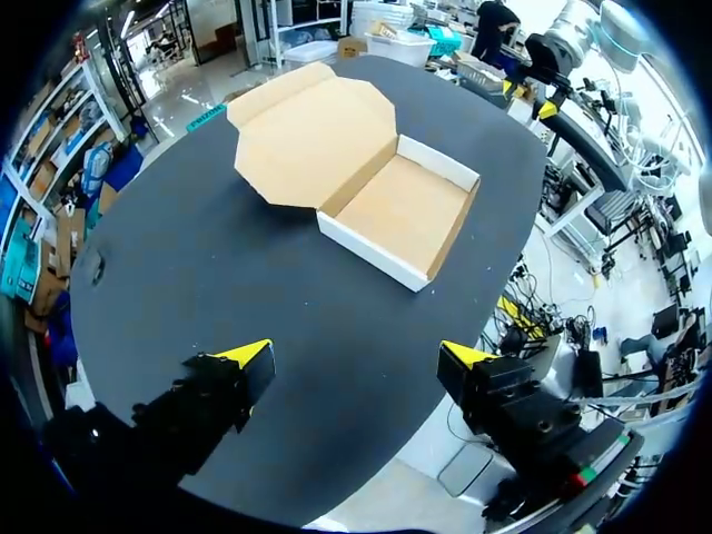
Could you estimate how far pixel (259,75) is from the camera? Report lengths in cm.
207.3 cm.
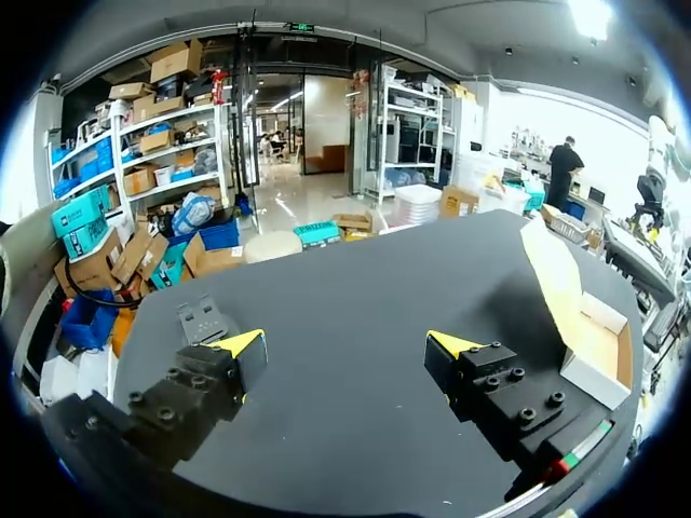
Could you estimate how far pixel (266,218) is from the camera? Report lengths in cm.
277.8 cm.
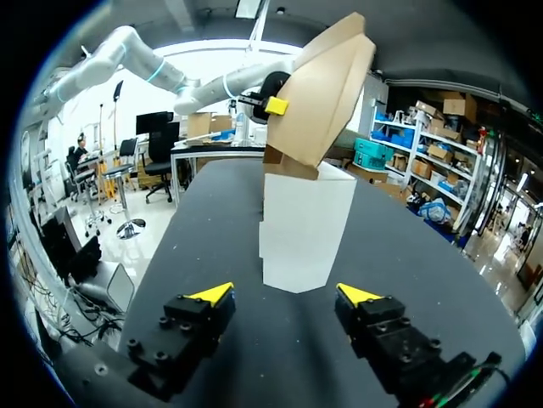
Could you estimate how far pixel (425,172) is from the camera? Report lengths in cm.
198.1 cm.
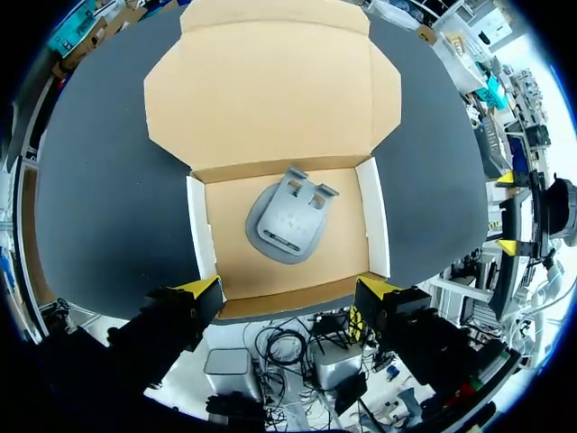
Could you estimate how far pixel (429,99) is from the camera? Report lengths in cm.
26.8 cm.
